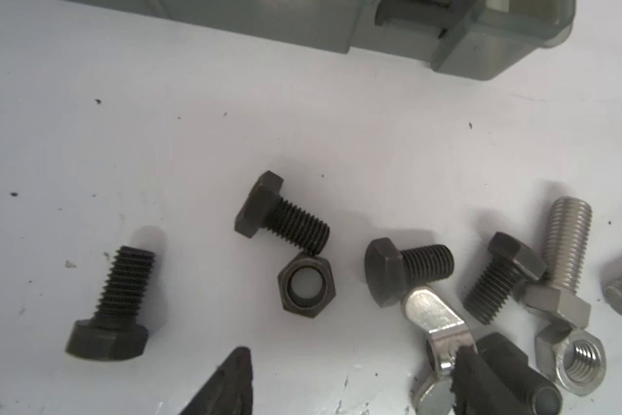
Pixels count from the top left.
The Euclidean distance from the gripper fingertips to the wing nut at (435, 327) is 4.5 cm.
